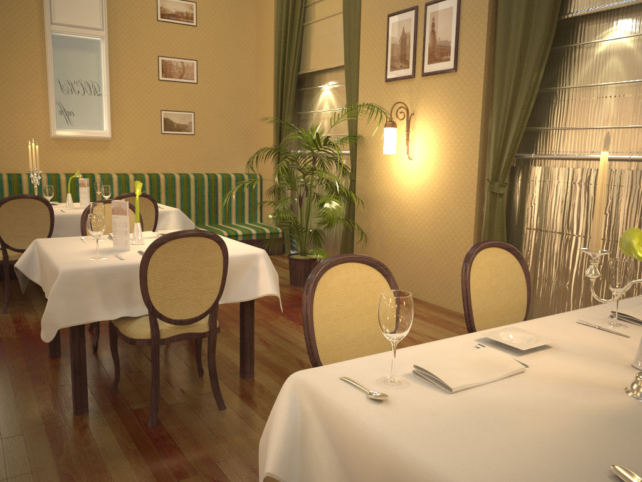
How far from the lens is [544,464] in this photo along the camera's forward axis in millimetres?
1030

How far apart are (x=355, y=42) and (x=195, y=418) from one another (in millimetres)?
4317

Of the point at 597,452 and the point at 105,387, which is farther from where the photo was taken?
the point at 105,387

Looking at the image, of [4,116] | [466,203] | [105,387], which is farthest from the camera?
[4,116]

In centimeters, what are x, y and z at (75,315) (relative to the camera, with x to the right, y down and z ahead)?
(-115, 35, 261)

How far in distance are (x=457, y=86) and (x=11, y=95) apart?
4.77 m

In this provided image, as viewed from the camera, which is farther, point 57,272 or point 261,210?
point 261,210

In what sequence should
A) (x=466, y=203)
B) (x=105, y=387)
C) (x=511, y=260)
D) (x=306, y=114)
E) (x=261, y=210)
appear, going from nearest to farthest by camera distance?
(x=511, y=260)
(x=105, y=387)
(x=466, y=203)
(x=306, y=114)
(x=261, y=210)

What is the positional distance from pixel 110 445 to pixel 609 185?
343 cm

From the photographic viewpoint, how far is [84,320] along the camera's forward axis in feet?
8.66

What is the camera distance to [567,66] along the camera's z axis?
4.02m

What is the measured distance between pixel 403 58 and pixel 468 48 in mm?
773

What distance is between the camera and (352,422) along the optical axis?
1205 millimetres

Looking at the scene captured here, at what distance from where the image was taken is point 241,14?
24.2 ft

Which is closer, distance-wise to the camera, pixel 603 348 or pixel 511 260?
pixel 603 348

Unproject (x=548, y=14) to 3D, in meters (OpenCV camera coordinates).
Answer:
(1.59, -1.58, 3.87)

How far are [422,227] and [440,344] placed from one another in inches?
137

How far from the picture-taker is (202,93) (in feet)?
23.7

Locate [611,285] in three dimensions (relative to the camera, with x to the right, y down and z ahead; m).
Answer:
(0.98, 0.15, 1.87)

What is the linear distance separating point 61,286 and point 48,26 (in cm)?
472

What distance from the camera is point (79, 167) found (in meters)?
6.57

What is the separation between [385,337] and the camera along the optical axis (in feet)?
6.80

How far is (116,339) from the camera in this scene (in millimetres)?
2970
